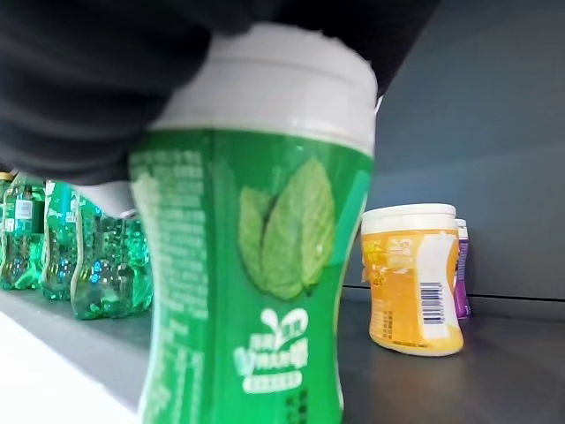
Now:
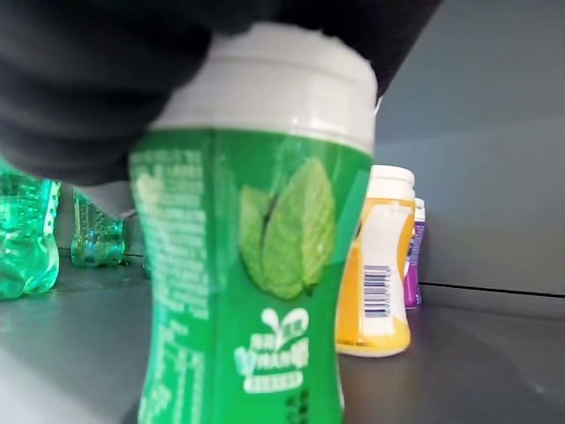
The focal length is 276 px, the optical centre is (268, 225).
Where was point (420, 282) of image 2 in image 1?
[468, 294]
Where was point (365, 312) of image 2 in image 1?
[424, 320]
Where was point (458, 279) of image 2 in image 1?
[506, 290]
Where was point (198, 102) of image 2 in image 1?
moved
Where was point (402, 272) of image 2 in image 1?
[451, 286]
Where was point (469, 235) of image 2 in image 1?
[512, 249]
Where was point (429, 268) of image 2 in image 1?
[476, 281]
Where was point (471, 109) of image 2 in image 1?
[504, 135]
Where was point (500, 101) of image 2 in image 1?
[530, 127]
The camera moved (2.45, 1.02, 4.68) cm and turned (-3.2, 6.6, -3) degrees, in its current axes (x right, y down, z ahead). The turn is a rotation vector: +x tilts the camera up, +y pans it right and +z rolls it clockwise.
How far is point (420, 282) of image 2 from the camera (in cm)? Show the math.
In image 1: (468, 294)
Lens distortion: small
With the camera's turn undone = (468, 294) rotated by (3.2, -6.6, 3) degrees = (418, 282)
Shift in x = 418 - 420 = -2 px, too small to triangulate
Depth by eye ≈ 26.9 cm
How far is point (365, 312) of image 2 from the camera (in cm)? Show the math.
In image 1: (424, 320)
Lens distortion: small
With the camera's turn undone = (424, 320) rotated by (3.2, -6.6, 3) degrees = (378, 305)
Shift in x = 378 - 365 = 13 px
Pixels from centre = 378 - 268 = 110 px
Depth = (focal length × move right - pixels from centre × move ahead) / shift = (276 × 2.45 - 110 × 4.68) / 13 = (676.2 - 514.8) / 13 = 161.4 / 13 = 12.4 cm
